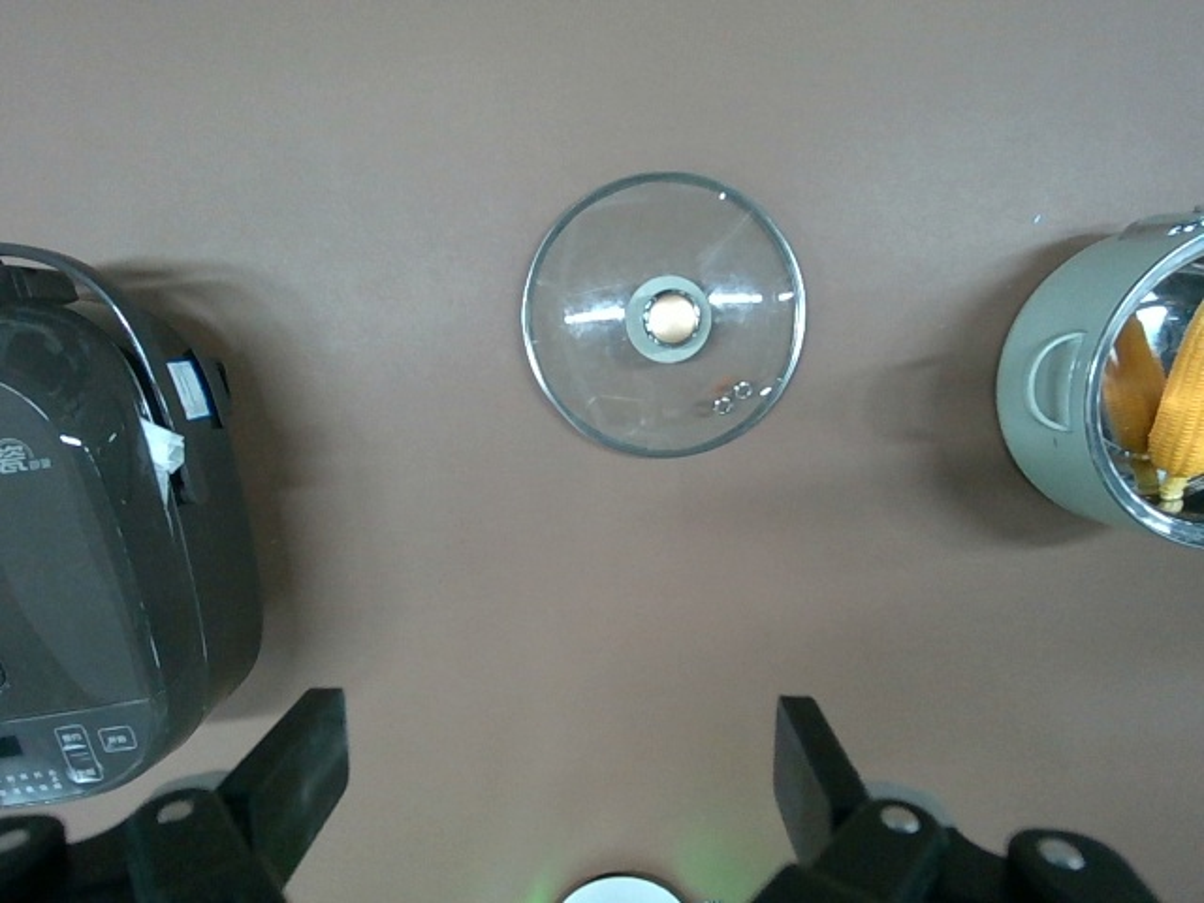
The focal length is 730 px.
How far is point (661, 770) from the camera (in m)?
0.701
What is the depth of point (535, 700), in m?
0.687
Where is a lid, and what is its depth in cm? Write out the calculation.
Location: (663, 301)
Edges: (664, 174), (664, 456)
Size in the image = 456 − 174 = 282 px
True size ≈ 23.9 cm
Depth = focal length × true size ÷ size in the image = 730 × 23.9 ÷ 282 = 61.9 cm
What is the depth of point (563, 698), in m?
0.687
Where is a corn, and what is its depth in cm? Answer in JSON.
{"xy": [1176, 437], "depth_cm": 54.0}
